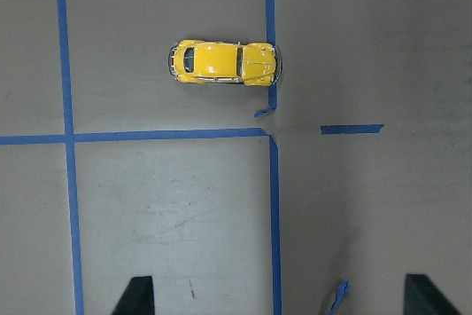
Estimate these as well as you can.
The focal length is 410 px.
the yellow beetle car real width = 43 millimetres
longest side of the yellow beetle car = 128 millimetres
